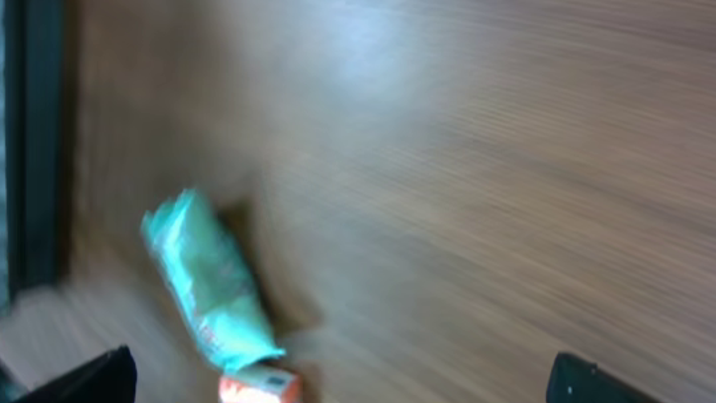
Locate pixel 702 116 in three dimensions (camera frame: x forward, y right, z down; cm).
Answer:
(16.6, 12.9, -3.2)

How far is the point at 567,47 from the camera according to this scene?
0.600ft

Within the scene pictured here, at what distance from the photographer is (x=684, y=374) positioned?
0.180 m

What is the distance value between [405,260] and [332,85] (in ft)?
0.335

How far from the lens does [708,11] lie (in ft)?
0.529

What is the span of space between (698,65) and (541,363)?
14.0 centimetres

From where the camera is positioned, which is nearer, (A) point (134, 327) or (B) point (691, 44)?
(B) point (691, 44)

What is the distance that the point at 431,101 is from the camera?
0.212m

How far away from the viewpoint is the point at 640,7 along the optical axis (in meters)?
0.170

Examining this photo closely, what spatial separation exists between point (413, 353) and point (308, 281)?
0.246ft

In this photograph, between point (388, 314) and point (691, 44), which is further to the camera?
point (388, 314)

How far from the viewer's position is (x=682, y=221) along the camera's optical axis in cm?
17.3

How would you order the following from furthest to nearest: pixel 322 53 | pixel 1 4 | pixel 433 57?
1. pixel 1 4
2. pixel 322 53
3. pixel 433 57

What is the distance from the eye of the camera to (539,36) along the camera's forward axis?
187mm

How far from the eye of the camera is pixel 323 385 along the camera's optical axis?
0.270 m

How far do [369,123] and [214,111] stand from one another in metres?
0.112

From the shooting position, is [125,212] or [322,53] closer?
[322,53]

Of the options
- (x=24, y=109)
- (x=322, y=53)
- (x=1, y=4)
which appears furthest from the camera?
(x=24, y=109)

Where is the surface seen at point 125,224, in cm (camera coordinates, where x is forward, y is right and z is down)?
(34.1, -18.9, 1.8)

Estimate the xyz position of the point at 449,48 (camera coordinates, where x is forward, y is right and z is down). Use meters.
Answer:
(0.205, 0.043, -0.071)

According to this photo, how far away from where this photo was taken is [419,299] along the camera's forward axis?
0.231 m

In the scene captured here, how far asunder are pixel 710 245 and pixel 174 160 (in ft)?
0.991

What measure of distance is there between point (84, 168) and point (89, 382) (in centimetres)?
34.2
